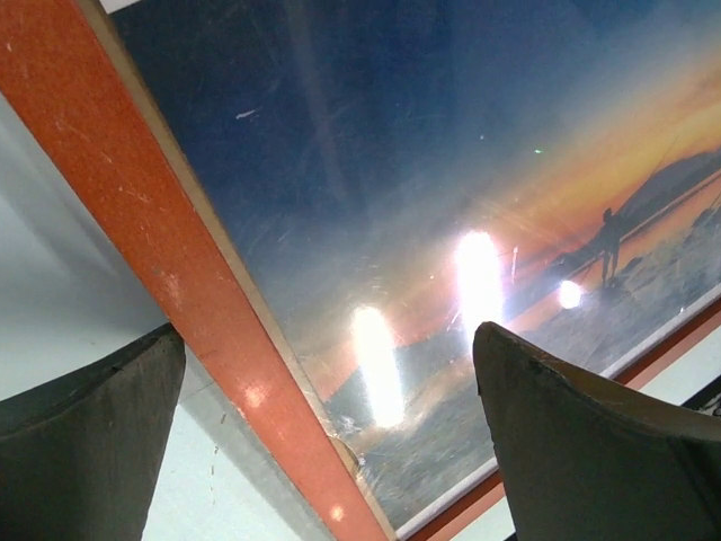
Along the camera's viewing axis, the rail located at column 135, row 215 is 119 mm out.
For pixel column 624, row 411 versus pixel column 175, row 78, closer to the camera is pixel column 624, row 411.
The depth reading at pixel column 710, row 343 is 414 mm.
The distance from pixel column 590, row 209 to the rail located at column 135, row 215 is 187 mm.
